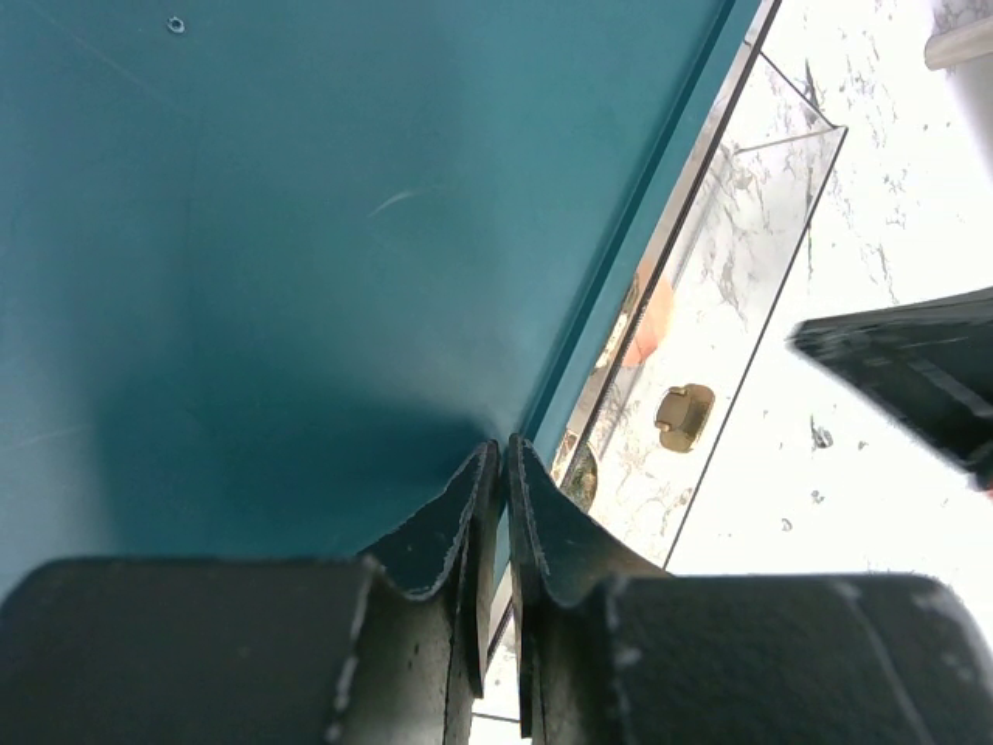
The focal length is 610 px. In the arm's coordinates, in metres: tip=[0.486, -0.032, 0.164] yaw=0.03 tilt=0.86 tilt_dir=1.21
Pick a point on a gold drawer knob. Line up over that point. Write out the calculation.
Gold drawer knob: pixel (683, 412)
Where the gripper would land: (498, 451)
Error right in the image ≈ 0.155 m
Error up in the image ≈ -0.019 m (measured parallel to the ground, though from here the point appears above the landing spot)
Image right, in the arm's axes = (cos(yaw), sin(yaw)) = (cos(0.03), sin(0.03)) = (1.000, 0.030)
Image up, in the arm's axes = (-sin(yaw), cos(yaw)) = (-0.030, 1.000)
Move = error right * image right + error up * image up = 0.155 * (1.000, 0.030) + (-0.019) * (-0.030, 1.000) = (0.156, -0.014) m
New position = tip + move = (0.486, -0.032) + (0.156, -0.014) = (0.642, -0.046) m
Length of the move = sqrt(0.156^2 + (-0.014)^2) = 0.157 m
Lined up before moving (within 0.02 m)? 0.157 >= 0.02, so no
